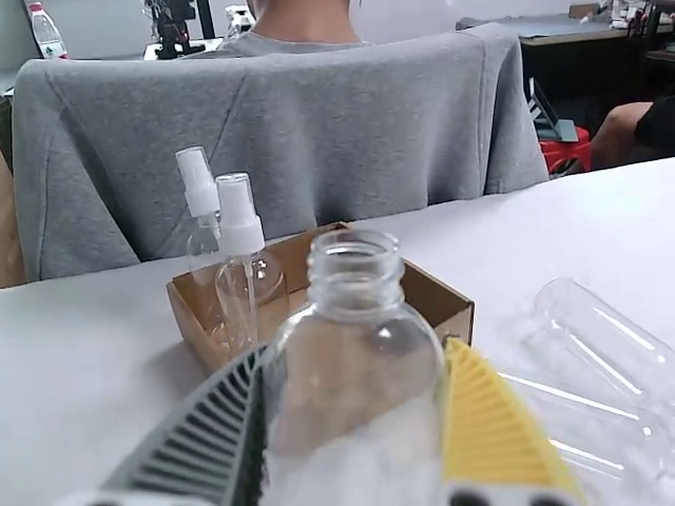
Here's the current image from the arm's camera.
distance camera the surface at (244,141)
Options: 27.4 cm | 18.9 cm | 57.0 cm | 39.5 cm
39.5 cm
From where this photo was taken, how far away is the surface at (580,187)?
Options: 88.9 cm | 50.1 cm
50.1 cm
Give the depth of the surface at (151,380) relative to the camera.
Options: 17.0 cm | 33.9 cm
33.9 cm
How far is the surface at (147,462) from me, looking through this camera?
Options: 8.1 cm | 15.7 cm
8.1 cm
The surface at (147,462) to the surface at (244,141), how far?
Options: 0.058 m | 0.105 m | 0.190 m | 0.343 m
0.343 m
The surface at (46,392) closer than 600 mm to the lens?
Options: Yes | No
Yes
